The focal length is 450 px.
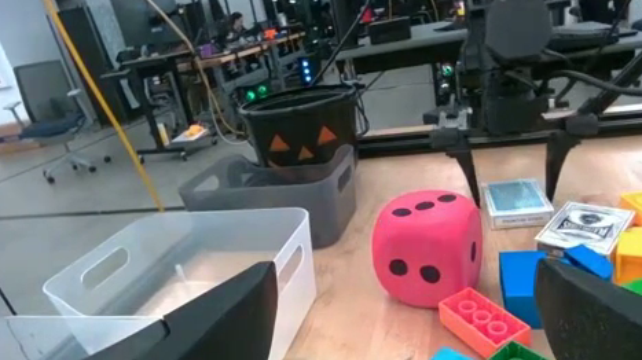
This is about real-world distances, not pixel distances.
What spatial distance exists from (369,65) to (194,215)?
2.714ft

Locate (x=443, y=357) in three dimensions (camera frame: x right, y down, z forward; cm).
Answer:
(7.8, 11.3, 27.2)

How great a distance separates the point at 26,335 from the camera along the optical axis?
333mm

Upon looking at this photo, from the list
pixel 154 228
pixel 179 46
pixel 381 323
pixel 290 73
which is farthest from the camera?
pixel 290 73

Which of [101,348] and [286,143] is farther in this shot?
[286,143]

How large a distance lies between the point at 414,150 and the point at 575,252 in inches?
16.48

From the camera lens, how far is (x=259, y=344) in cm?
9.3

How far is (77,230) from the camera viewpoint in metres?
3.103

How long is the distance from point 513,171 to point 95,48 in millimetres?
4045

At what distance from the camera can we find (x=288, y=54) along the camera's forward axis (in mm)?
5332

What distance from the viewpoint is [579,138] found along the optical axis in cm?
46.7

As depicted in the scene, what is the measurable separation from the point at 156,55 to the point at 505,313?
4168 millimetres

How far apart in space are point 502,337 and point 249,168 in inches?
17.02

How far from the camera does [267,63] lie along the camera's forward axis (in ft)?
16.792

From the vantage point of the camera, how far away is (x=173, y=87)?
4228 millimetres

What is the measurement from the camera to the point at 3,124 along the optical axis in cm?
557.7

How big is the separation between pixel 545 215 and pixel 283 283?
11.51 inches

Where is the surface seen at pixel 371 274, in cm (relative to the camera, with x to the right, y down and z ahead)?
(5.1, 9.3, 43.6)

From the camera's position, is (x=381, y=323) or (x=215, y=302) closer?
(x=215, y=302)

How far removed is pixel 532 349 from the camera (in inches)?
11.84

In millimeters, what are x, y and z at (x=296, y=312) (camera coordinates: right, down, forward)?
(-20, 112, 376)

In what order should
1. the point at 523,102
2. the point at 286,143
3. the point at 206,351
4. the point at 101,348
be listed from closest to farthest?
the point at 206,351 → the point at 101,348 → the point at 523,102 → the point at 286,143
